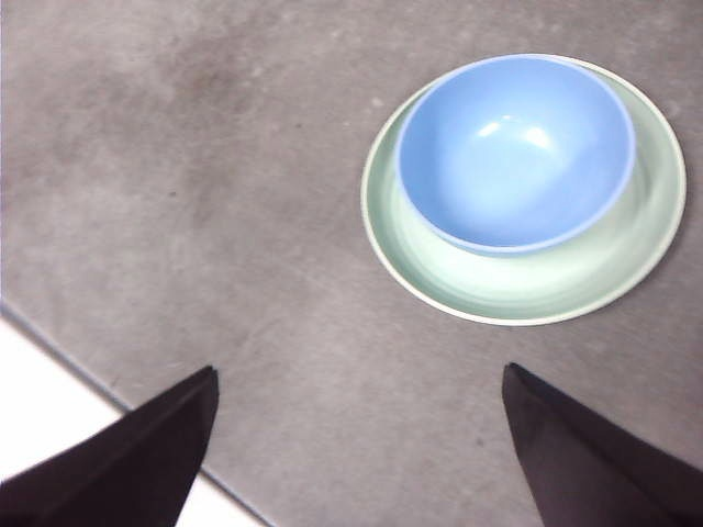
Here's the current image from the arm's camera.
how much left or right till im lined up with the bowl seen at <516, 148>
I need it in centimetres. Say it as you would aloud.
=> Right: eleven centimetres.
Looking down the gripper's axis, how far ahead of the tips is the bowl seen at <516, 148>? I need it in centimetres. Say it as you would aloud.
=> Twenty-six centimetres.
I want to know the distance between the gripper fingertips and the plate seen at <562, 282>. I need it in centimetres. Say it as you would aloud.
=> Twenty-three centimetres.
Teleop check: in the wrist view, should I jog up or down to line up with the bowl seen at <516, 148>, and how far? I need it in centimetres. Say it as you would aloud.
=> Up: two centimetres.
